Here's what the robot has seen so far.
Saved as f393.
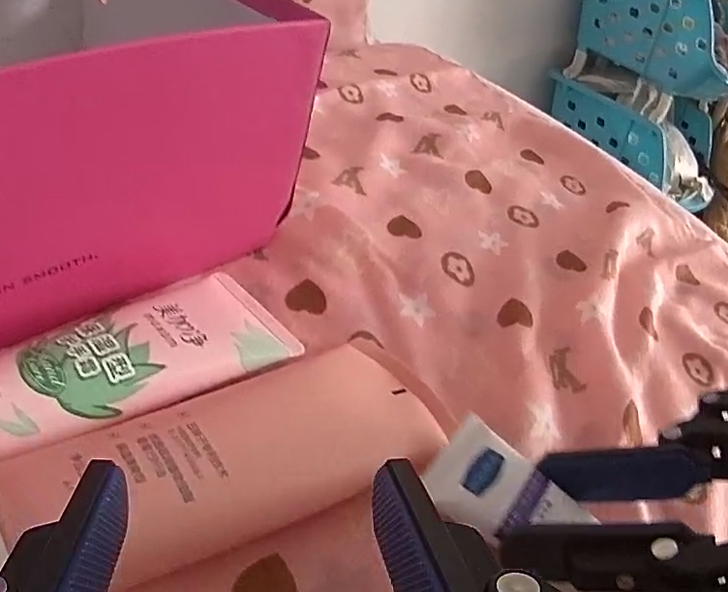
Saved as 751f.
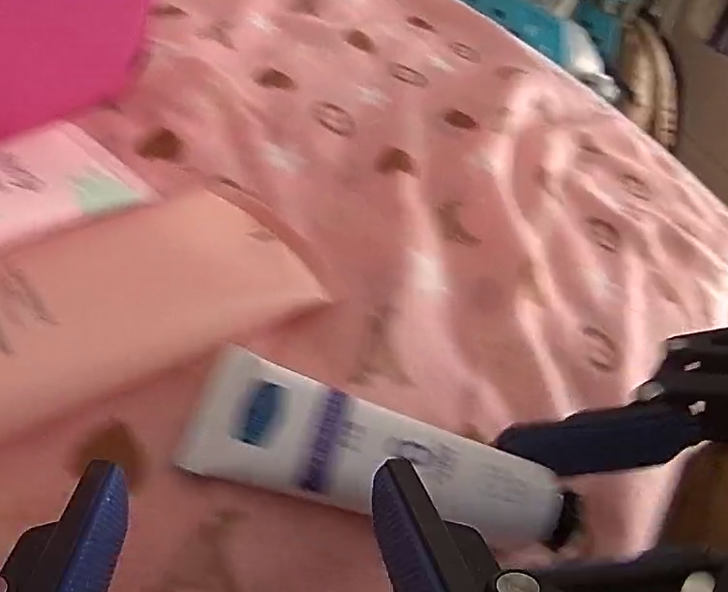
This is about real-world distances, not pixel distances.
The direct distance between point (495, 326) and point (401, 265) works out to 4 cm.
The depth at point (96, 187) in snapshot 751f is 16 cm.
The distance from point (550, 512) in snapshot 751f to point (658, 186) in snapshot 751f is 25 cm.
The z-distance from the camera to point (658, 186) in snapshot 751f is 32 cm.
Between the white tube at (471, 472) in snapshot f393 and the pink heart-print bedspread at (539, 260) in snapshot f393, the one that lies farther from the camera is the pink heart-print bedspread.
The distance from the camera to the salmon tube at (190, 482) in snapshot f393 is 14 cm.
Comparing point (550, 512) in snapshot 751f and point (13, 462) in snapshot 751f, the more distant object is point (550, 512) in snapshot 751f.
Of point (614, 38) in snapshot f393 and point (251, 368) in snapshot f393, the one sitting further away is point (614, 38) in snapshot f393.
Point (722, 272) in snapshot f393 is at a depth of 33 cm.
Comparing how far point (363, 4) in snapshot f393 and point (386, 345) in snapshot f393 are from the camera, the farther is point (363, 4) in snapshot f393.
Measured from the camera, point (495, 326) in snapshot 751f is 19 cm away.
